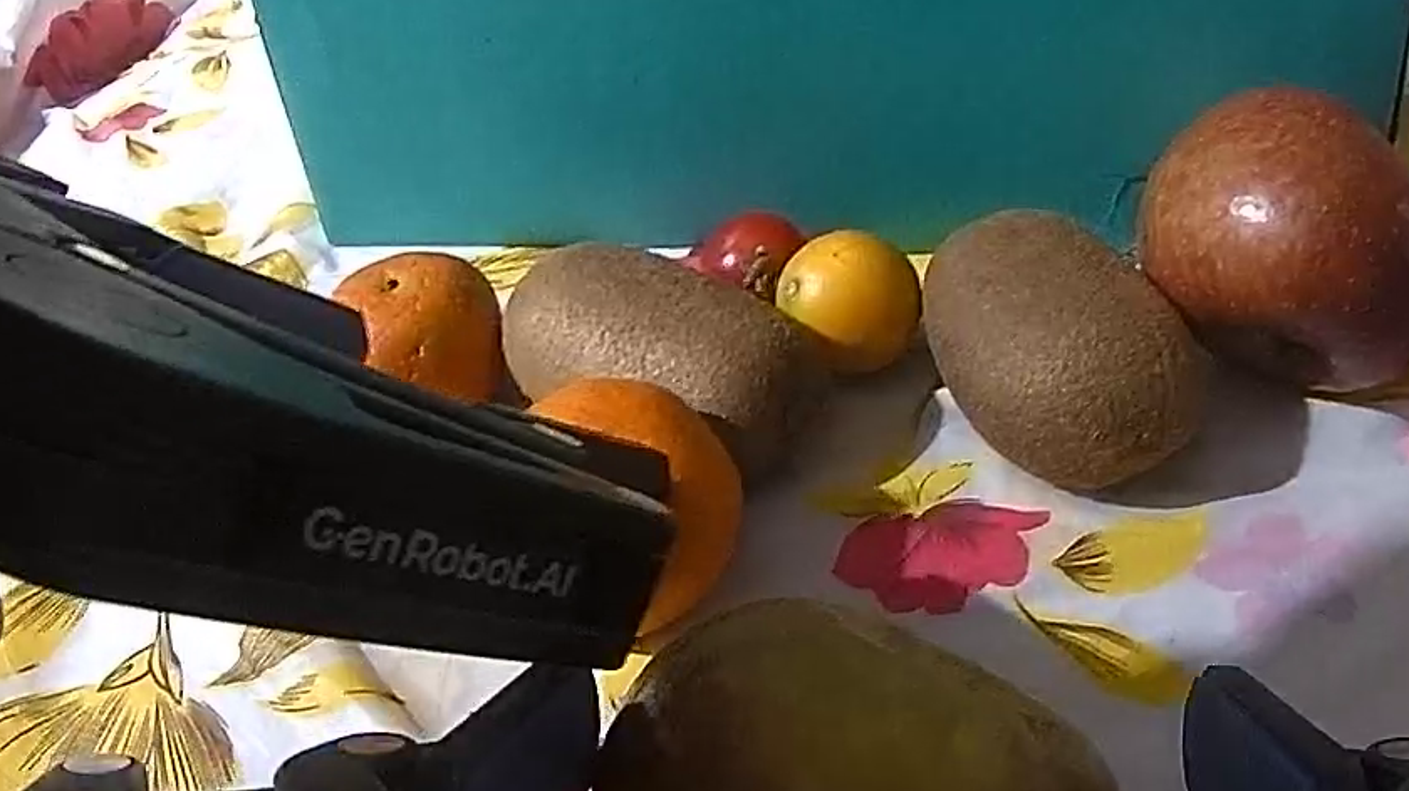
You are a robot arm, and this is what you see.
**Question:** For a viewer looking at a mirror reflection of this photo, which item sits on the right-hand side, the dark red apple at pixel (x=745, y=250) or the large dark brownish apple at pixel (x=1294, y=243)?
**Answer:** the dark red apple

**Question:** A curtain drawn across the picture starting from the left side would cover which first, the dark red apple at pixel (x=745, y=250) or the large dark brownish apple at pixel (x=1294, y=243)?
**Answer:** the dark red apple

